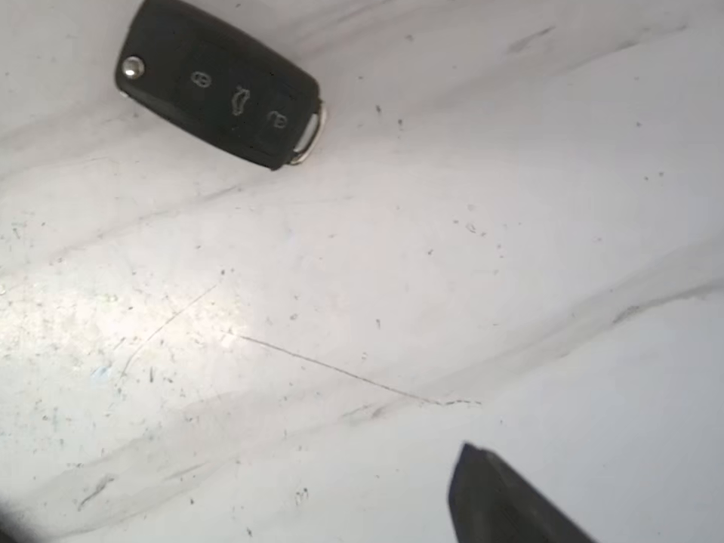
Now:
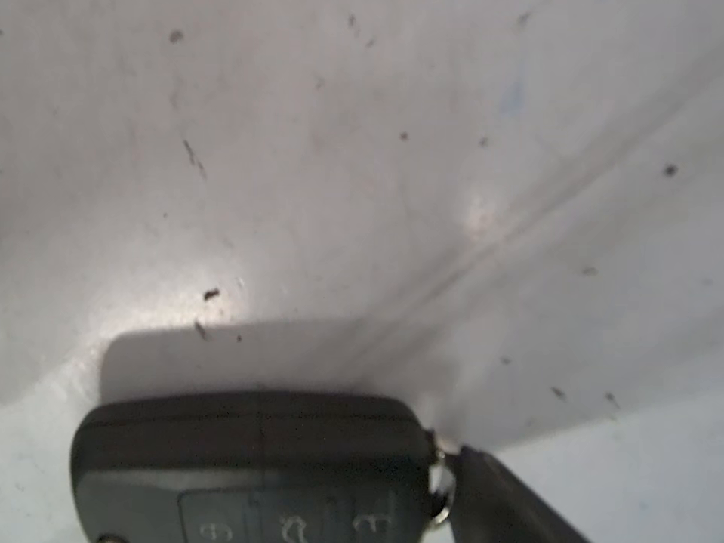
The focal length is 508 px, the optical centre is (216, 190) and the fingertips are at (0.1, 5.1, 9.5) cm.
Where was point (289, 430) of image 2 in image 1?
[255, 47]
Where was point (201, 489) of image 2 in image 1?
[206, 46]
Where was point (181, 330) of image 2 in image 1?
out of view
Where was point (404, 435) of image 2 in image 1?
[309, 78]
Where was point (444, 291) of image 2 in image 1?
[346, 20]
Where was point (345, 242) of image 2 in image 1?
out of view
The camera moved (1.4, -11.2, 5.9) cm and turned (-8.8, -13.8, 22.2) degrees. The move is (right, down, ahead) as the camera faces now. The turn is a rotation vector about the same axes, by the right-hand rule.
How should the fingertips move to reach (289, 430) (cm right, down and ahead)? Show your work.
Match in image 1: (255, 47)
Lens distortion: small
With the camera's turn undone = (255, 47) rotated by (8.8, 13.8, -22.2) degrees = (306, -77)
Shift in y = -77 - 430 = -507 px
Pixels from centre = -77 - 190 = -267 px
Depth = (focal length * move down - pixels from centre * move ahead) / shift = (508 * (-11.2) - (-267) * 5.9) / (-507) = (-5689.6 - (-1575.3)) / (-507) = -4114.3 / (-507) = 8.1 cm
Right of the camera ~ 1.2 cm
Down from the camera ~ 3.6 cm
From the fingertips = (right, down, depth) - fingertips = (1.2, 3.6, 8.1) - (0.1, 5.1, 9.5) = (1.1, -1.5, -1.4) cm
If I closed now, would that point be between the fingertips? no
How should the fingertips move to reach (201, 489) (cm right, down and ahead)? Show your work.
Match in image 1: (206, 46)
Lens distortion: small
With the camera's turn undone = (206, 46) rotated by (8.8, 13.8, -22.2) degrees = (256, -52)
Shift in y = -52 - 489 = -541 px
Pixels from centre = -52 - 190 = -242 px
Depth = (focal length * move down - pixels from centre * move ahead) / shift = (508 * (-11.2) - (-242) * 5.9) / (-541) = (-5689.6 - (-1427.8)) / (-541) = -4261.8 / (-541) = 7.9 cm
Right of the camera ~ -0.2 cm
Down from the camera ~ 4.3 cm
From the fingertips = (right, down, depth) - fingertips = (-0.2, 4.3, 7.9) - (0.1, 5.1, 9.5) = (-0.3, -0.8, -1.6) cm
If I closed now, would that point be between the fingertips? maybe
